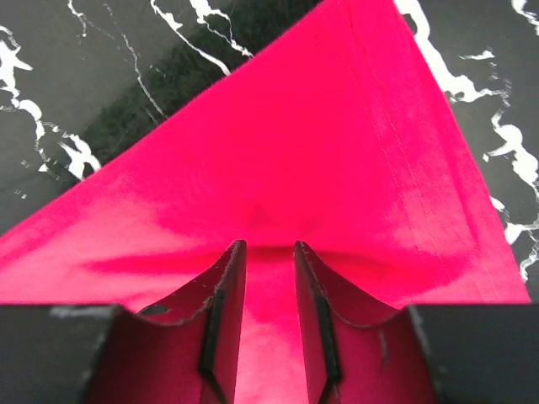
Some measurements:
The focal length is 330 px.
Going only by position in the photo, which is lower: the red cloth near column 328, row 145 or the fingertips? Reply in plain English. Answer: The fingertips are lower in the photo.
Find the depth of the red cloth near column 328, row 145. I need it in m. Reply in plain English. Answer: Seen from the camera, the red cloth near column 328, row 145 lies at a depth of 0.142 m.
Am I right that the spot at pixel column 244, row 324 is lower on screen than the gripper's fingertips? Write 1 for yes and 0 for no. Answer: 1.
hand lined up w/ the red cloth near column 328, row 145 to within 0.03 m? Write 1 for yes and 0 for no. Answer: 0
